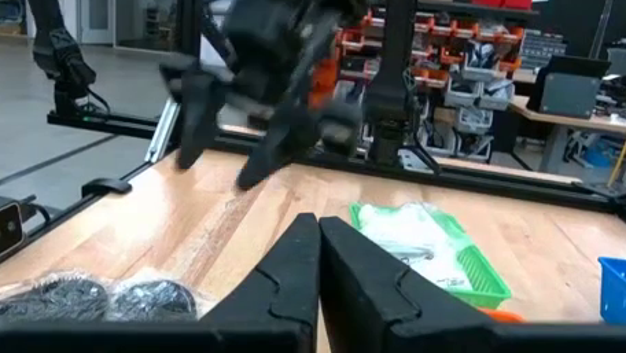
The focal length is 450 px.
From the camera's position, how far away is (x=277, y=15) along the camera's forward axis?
1.069ft

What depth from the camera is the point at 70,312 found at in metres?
0.332

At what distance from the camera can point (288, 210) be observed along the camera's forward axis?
0.603 m

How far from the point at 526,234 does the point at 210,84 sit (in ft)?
1.616

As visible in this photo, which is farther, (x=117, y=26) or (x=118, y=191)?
(x=117, y=26)

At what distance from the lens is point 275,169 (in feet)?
1.140

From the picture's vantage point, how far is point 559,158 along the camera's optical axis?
2773 millimetres

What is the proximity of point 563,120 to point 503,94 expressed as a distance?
12.96 inches

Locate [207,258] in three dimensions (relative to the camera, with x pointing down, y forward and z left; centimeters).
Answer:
(8.5, 45.5, 10.9)

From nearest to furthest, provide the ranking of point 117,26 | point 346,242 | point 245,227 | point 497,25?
1. point 346,242
2. point 245,227
3. point 497,25
4. point 117,26

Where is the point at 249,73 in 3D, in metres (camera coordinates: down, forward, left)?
(-0.086, 0.365, 0.054)

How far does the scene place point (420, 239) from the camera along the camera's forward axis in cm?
43.6

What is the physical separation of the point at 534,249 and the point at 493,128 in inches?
90.17

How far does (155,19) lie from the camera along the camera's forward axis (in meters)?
4.446

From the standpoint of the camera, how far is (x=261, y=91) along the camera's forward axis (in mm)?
366

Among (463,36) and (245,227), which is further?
(463,36)

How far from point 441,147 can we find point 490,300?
7.499 feet

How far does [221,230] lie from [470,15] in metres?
2.169

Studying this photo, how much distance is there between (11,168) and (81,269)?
2818mm

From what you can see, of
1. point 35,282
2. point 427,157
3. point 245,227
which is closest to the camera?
point 35,282

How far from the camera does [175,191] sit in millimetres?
610

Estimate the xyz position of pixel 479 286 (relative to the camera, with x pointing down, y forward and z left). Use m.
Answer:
(0.096, 0.411, -0.145)

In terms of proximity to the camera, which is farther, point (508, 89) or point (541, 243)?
point (508, 89)
